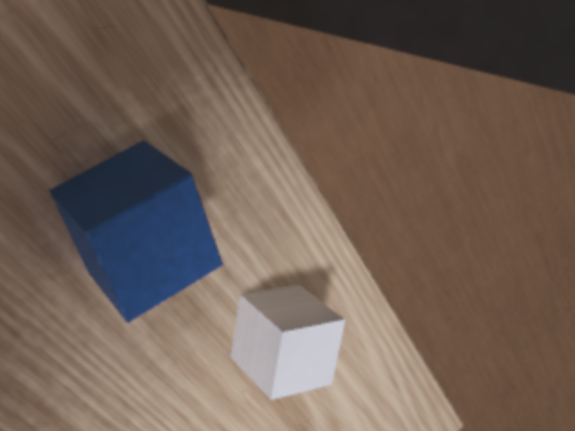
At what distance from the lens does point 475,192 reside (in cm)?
180.6

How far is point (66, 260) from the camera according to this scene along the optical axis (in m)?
0.23

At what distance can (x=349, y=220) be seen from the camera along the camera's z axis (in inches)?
62.24

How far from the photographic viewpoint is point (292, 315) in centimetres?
28.0

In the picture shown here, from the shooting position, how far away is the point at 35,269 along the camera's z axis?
0.23 metres

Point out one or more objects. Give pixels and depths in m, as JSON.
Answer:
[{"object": "cube", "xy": [287, 340], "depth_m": 0.269}, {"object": "block", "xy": [139, 227], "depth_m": 0.203}]

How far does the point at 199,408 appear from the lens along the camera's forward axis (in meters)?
0.30
